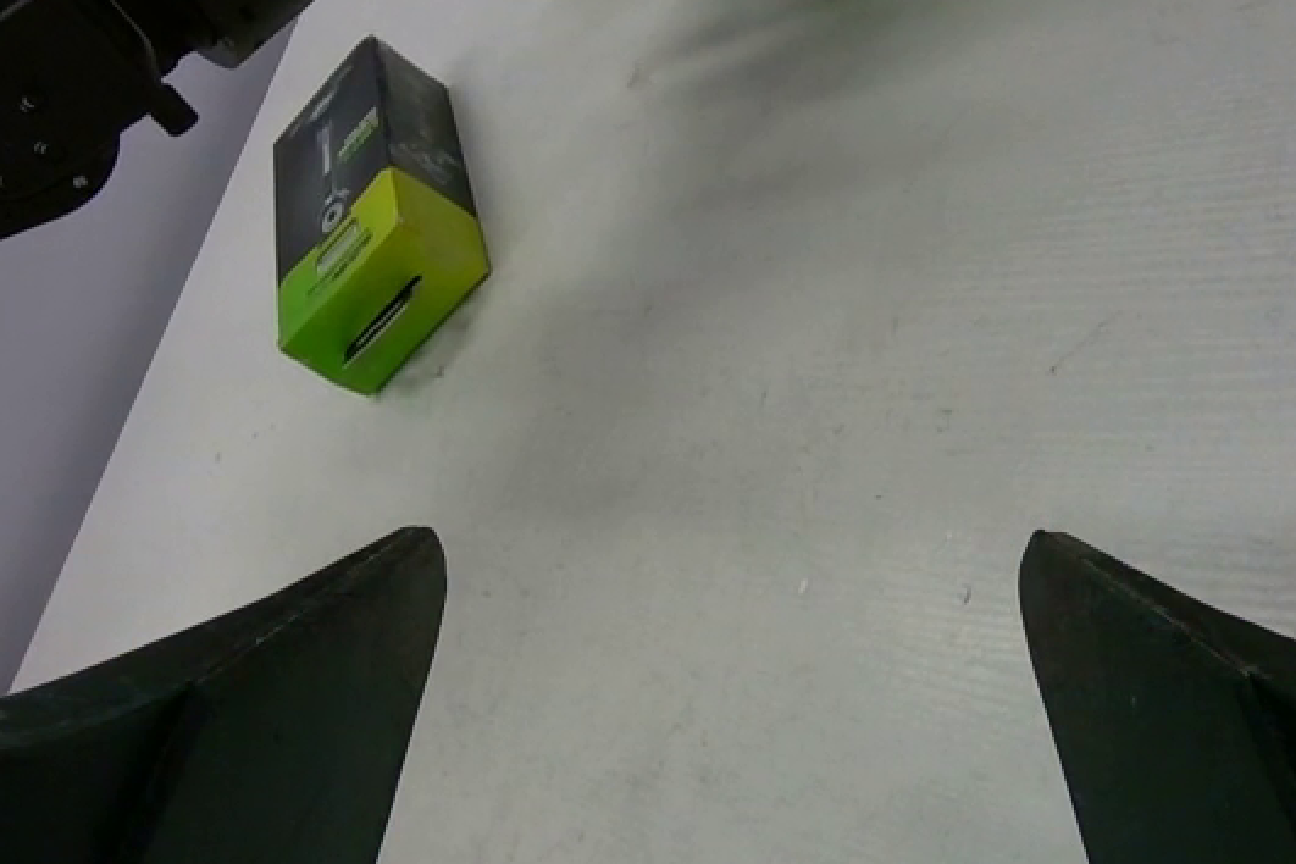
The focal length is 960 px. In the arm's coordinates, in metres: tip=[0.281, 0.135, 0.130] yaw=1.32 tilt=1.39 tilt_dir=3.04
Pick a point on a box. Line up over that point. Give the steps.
Box: at (381, 247)
Where the gripper would land: (1042, 674)
Error right in the image ~ -0.262 m
Error up in the image ~ 0.217 m
Image right, in the arm's axes = (cos(yaw), sin(yaw)) = (cos(1.32), sin(1.32)) = (0.248, 0.969)
Image up, in the arm's axes = (-sin(yaw), cos(yaw)) = (-0.969, 0.248)
Move = error right * image right + error up * image up = -0.262 * (0.248, 0.969) + 0.217 * (-0.969, 0.248) = (-0.275, -0.200) m
Target = tip + move = (0.281, 0.135) + (-0.275, -0.200) = (0.006, -0.065) m
Length of the move = sqrt((-0.275)**2 + (-0.200)**2) = 0.340 m
Lined up before the move (within 0.02 m)? 0.340 >= 0.02, so no
